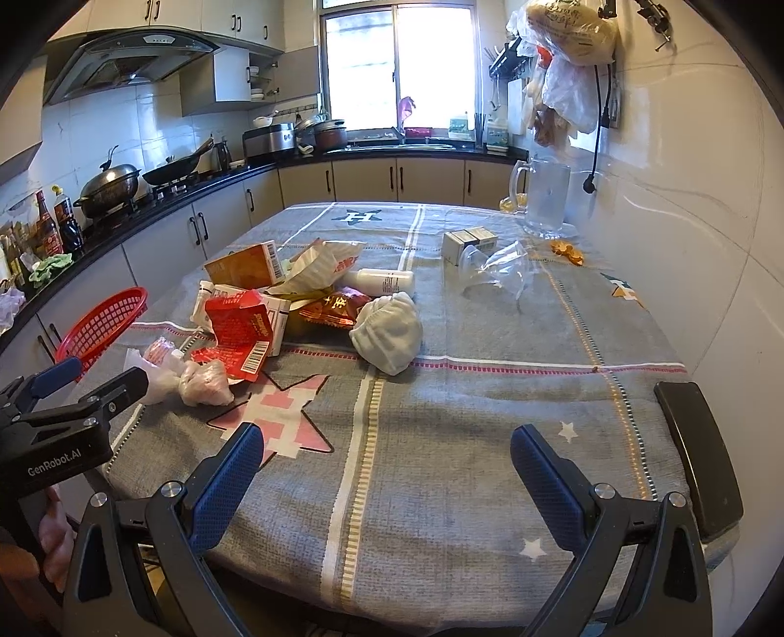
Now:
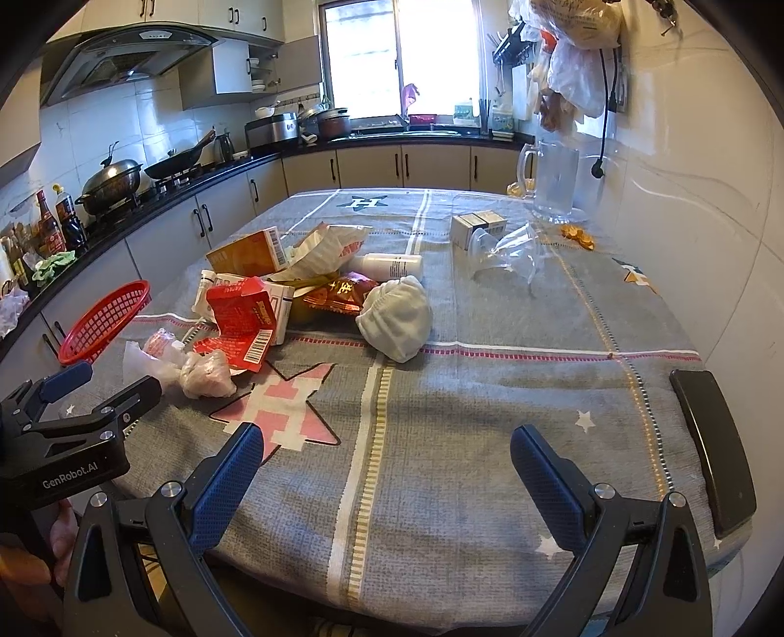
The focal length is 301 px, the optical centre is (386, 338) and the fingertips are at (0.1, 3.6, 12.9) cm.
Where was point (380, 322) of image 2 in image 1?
[373, 337]
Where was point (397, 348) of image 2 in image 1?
[388, 361]
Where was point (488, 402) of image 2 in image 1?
[474, 413]
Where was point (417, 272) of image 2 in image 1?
[409, 288]
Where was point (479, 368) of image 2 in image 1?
[466, 381]
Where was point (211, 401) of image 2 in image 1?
[209, 409]
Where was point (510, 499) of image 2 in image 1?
[495, 504]
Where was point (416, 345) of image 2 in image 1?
[407, 359]
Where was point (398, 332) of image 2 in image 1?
[389, 347]
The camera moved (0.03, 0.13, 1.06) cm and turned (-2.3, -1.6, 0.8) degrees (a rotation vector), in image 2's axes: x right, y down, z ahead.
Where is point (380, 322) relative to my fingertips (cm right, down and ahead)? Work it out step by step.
In image 1: (373, 337)
Lens distortion: small
With the camera's turn undone = (373, 337) rotated by (2.3, 1.6, -0.8) degrees = (381, 325)
Parallax in y = 325 - 322 = 3 px, too small to triangulate
Depth by eye ~ 20.9 cm
Right of the camera = (x - centre x) * depth / focal length = (380 - 386) * 20.9 / 301 = -0.4 cm
Down from the camera = (y - centre y) * depth / focal length = (322 - 338) * 20.9 / 301 = -1.1 cm
From the fingertips = (right, down, depth) - fingertips = (-0.4, -1.1, 20.9) - (0.1, 3.6, 12.9) = (-0.5, -4.7, 8.0) cm
Is that point where the fingertips would close? no
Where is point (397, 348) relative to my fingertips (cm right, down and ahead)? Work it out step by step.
In image 1: (388, 361)
Lens distortion: small
With the camera's turn undone = (388, 361) rotated by (2.3, 1.6, -0.8) degrees = (397, 349)
Parallax in y = 349 - 348 = 1 px, too small to triangulate
Depth by eye ~ 21.0 cm
Right of the camera = (x - centre x) * depth / focal length = (397 - 386) * 21.0 / 301 = 0.8 cm
Down from the camera = (y - centre y) * depth / focal length = (348 - 338) * 21.0 / 301 = 0.7 cm
From the fingertips = (right, down, depth) - fingertips = (0.8, 0.7, 21.0) - (0.1, 3.6, 12.9) = (0.7, -2.9, 8.1) cm
Is that point where the fingertips would close? no
